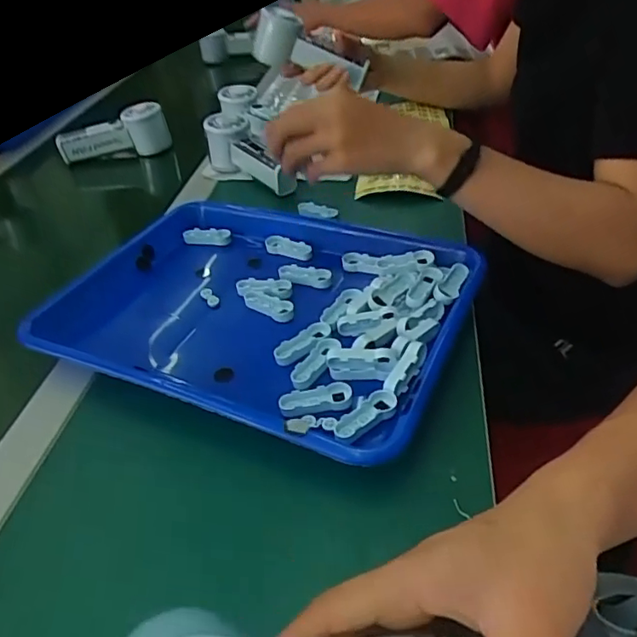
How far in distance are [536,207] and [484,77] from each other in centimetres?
41.2

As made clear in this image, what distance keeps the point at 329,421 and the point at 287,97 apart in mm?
605

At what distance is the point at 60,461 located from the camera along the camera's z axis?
0.36 metres

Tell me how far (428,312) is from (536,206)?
119 mm

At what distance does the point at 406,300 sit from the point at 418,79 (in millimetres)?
381

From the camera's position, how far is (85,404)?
393 mm

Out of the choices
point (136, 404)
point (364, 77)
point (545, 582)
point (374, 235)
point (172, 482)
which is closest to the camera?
point (545, 582)

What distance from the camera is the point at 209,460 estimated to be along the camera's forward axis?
371 mm

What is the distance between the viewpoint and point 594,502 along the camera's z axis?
0.23 m

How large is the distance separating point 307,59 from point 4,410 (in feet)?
3.13

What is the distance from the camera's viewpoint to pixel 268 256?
20.81 inches

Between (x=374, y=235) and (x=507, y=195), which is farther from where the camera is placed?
(x=374, y=235)

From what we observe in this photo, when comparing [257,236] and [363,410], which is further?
[257,236]

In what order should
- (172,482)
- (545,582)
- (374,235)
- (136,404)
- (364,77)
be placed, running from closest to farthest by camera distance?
(545,582), (172,482), (136,404), (374,235), (364,77)

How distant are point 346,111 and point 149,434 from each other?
270 millimetres

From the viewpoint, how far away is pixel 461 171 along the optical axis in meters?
0.44

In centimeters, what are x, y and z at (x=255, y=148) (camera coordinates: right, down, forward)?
(-6.9, -18.6, 61.1)

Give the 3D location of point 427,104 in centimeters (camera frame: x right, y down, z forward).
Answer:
(15.1, -29.7, 77.3)

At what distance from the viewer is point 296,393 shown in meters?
0.39

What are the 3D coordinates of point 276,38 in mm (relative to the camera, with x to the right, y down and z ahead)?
(-47, -312, 622)

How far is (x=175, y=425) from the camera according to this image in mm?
397

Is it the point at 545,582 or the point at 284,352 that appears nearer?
the point at 545,582

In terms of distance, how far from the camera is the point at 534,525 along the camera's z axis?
0.22m
